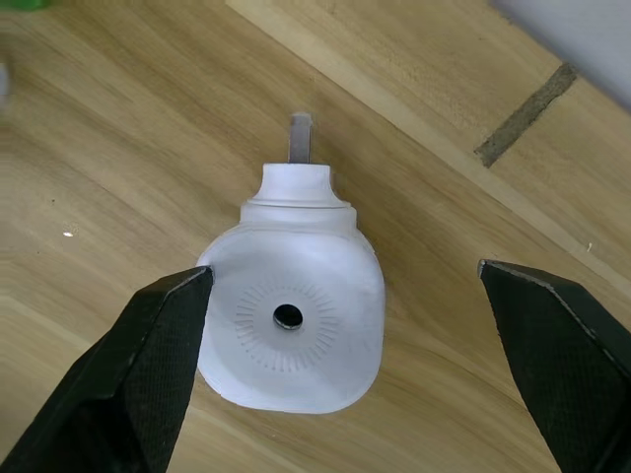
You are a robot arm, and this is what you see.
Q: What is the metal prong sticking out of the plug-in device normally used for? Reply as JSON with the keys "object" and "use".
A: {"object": "metal prong", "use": "going into a power socket to connect the device to electricity"}
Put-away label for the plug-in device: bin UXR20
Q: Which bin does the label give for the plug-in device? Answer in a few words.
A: Bin UXR20
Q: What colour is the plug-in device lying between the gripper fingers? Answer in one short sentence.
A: The plug-in device is white.
Q: depth of the heater at <294, 320>
Roughly is fine. Say it as you would aloud.
A: ten centimetres
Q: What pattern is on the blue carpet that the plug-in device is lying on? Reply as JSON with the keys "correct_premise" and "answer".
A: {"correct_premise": false, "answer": "There is no blue carpet; the device is lying on a light brown surface with a wood grain pattern."}
Q: Compared with the spot at pixel <263, 211>, is the spot at pixel <522, 143> farther from the camera? Answer yes or no.
A: yes
